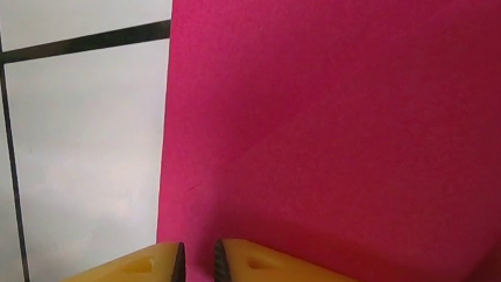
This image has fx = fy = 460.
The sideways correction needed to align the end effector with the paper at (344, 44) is 21 mm to the right.
